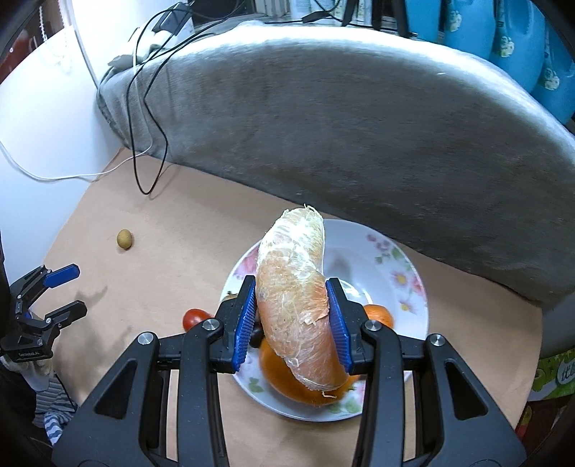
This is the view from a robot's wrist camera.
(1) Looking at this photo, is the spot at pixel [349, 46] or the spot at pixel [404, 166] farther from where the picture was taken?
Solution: The spot at pixel [404, 166].
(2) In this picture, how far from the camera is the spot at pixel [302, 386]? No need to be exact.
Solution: 11 centimetres.
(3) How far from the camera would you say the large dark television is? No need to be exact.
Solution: I can't see the large dark television here.
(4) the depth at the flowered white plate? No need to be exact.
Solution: 18 centimetres.
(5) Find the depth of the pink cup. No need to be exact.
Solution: This image doesn't seem to have a pink cup in it.
